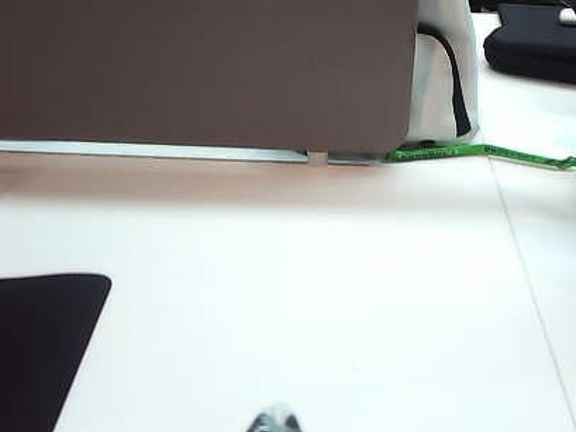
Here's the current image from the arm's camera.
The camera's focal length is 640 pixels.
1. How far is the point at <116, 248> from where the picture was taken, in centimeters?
60.3 centimeters
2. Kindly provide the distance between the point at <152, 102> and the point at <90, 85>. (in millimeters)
68 millimeters
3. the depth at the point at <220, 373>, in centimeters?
46.6 centimeters
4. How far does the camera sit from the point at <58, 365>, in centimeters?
47.6 centimeters
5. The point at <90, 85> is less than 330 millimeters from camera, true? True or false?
False
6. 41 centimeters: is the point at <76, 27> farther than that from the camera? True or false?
True
